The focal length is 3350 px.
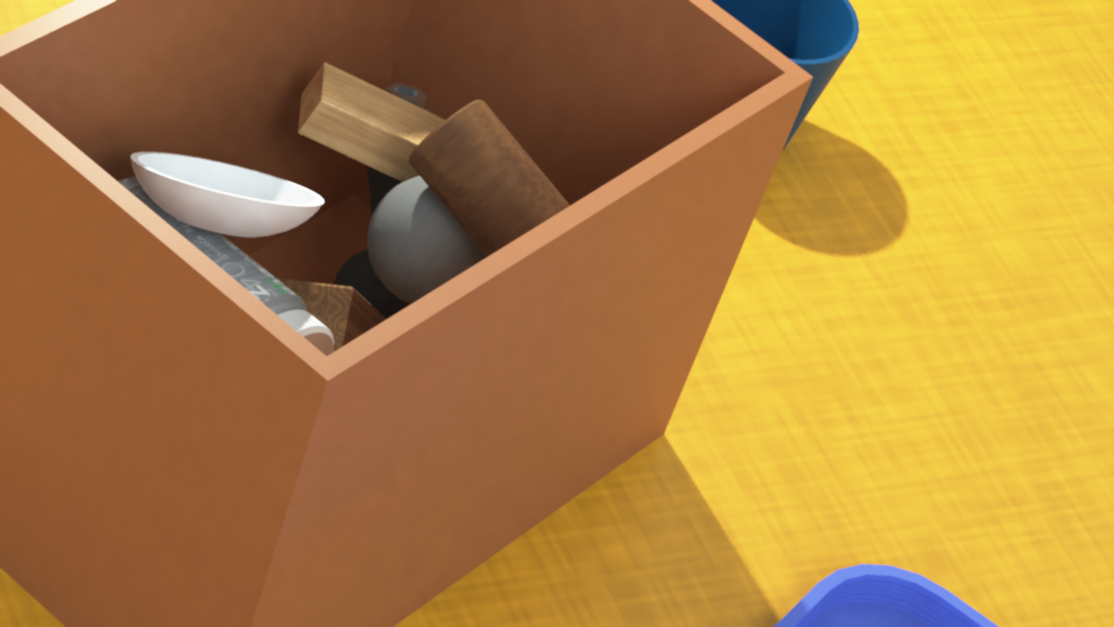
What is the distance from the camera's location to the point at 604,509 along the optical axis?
1494 mm

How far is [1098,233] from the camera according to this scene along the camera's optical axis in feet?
5.667

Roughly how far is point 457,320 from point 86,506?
0.179 m

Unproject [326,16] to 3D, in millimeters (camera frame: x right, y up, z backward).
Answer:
(-100, 129, -1456)

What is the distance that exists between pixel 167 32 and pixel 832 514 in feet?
1.282

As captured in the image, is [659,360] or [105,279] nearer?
[105,279]

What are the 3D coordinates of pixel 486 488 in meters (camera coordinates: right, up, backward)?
(-0.029, -0.073, -1.394)

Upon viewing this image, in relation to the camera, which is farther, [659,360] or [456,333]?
[659,360]

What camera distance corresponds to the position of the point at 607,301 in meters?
1.367

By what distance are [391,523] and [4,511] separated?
0.160 metres

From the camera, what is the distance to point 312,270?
1549mm

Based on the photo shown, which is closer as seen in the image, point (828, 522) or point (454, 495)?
point (454, 495)

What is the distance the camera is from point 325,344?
4.407 feet

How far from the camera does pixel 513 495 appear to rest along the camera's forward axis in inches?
56.18

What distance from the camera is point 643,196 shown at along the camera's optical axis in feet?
4.341

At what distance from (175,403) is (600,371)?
22.7 cm

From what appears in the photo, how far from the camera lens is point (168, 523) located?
129.0 cm
